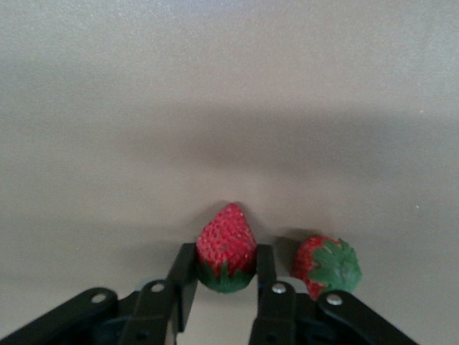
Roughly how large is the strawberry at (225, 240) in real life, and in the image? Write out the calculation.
Actual size ≈ 3.8 cm
Edge pixels: (223, 208), (229, 291)
Size in pixels = √((229 − 223)² + (291 − 208)²) = 83 px
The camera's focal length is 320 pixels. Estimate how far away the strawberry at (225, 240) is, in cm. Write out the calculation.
Depth = focal length × actual size ÷ size in pixels = 320 × 3.8 ÷ 83 = 14.7 cm
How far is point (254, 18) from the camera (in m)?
0.14
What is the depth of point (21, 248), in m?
0.16
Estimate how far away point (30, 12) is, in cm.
13.7
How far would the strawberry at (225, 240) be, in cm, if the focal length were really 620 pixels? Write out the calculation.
Depth = focal length × actual size ÷ size in pixels = 620 × 3.8 ÷ 83 = 28.4 cm
